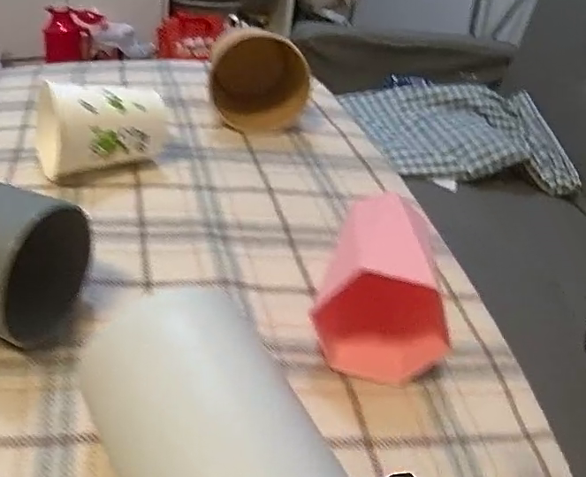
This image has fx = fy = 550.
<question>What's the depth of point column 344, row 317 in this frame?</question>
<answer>10.1 inches</answer>
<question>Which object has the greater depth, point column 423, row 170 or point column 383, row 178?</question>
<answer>Point column 423, row 170</answer>
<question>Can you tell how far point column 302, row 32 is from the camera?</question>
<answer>43.7 inches</answer>
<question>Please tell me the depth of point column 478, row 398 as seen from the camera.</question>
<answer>10.7 inches</answer>
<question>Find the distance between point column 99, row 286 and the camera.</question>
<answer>11.1 inches</answer>
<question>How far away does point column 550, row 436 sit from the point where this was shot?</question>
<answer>10.2 inches</answer>
